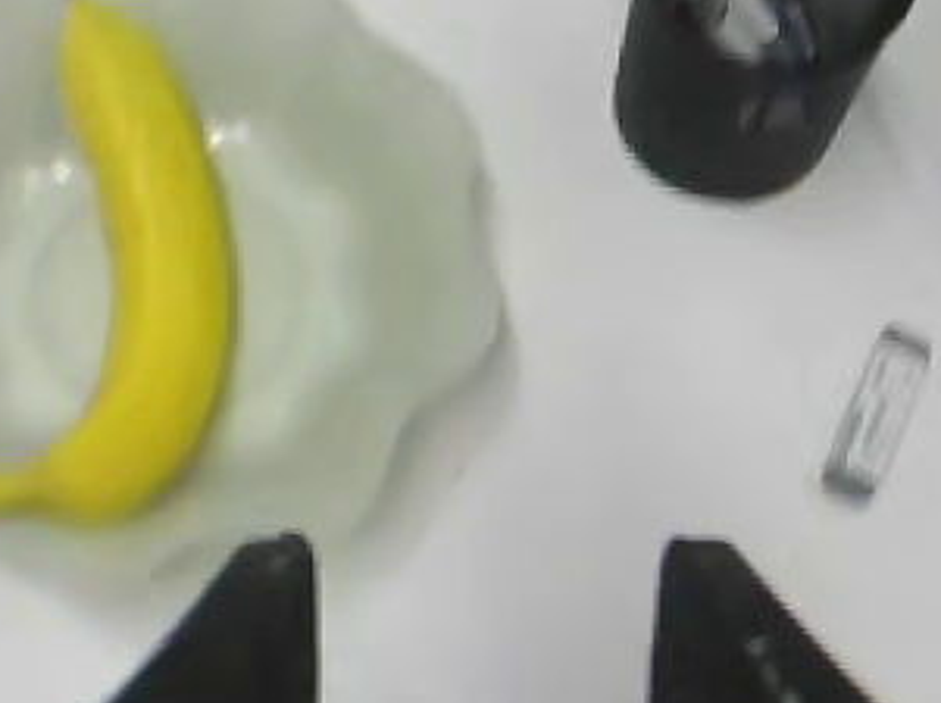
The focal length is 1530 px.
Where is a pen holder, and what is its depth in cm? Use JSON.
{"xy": [723, 129], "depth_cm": 47.9}
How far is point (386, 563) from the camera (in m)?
0.476
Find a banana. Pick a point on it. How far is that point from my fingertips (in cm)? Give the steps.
Where the fingertips would meet: pixel (486, 687), depth ≈ 12.0 cm
Banana: pixel (142, 426), depth ≈ 44.7 cm
Forward = object depth − fingertip depth = 44.7 − 12.0 = 32.7 cm
Right of the fingertips ≈ -9.3 cm
Down from the fingertips ≈ 2.1 cm
Straight-line distance = √(forward² + right² + down²) = √(32.7² + (-9.3)² + 2.1²) = 34.1 cm
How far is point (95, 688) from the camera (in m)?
0.463
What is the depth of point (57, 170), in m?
0.522
